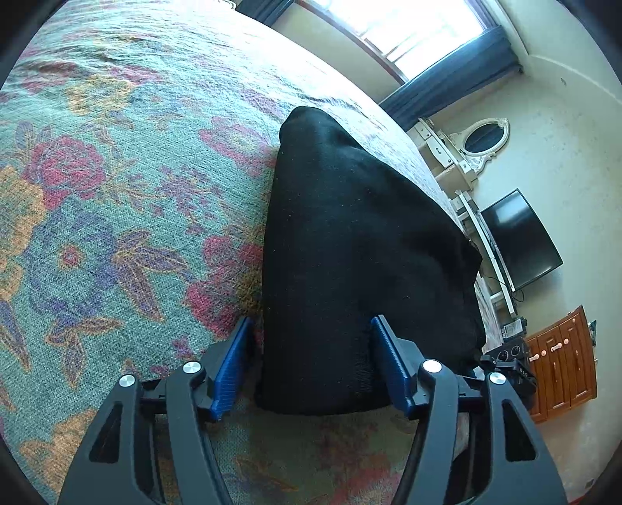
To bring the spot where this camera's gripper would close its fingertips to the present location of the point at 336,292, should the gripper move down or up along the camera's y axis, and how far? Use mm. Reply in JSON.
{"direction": "up", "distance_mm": 19}

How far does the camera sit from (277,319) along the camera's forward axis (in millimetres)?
96

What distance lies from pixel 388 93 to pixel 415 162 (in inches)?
94.34

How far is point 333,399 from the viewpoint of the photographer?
0.277 ft

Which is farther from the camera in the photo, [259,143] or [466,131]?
[466,131]

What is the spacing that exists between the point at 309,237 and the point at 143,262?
0.270 feet

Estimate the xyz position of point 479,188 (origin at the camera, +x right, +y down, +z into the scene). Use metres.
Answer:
(1.818, -0.773, 2.030)

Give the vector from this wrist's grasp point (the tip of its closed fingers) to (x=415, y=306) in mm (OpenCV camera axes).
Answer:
(73, -2, 23)

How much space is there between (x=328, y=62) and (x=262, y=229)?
3.097m

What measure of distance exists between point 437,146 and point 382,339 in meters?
2.795

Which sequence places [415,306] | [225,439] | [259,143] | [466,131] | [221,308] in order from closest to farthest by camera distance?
[225,439] → [221,308] → [415,306] → [259,143] → [466,131]

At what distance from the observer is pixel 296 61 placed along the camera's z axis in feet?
1.797

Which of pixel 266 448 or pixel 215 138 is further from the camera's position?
pixel 215 138

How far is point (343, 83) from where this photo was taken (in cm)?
85.0

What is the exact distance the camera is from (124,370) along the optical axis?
2.55 inches

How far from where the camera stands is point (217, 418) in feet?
0.185

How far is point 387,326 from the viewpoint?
0.103 meters

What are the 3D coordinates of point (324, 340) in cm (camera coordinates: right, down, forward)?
(0.6, 3.4, 9.6)

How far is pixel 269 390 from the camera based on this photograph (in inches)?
3.30

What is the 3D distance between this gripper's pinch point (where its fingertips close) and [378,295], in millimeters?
41

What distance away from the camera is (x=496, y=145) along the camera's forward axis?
188.3 centimetres

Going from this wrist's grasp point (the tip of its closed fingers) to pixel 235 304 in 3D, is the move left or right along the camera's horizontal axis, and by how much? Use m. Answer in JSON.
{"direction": "left", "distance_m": 0.038}

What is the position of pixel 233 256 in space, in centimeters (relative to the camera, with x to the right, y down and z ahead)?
(-4.3, -0.2, 12.7)

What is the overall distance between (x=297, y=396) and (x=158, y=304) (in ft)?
0.231

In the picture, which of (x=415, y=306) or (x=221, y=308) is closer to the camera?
(x=221, y=308)

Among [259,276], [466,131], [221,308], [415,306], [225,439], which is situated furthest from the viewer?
[466,131]

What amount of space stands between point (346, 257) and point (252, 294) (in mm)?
54
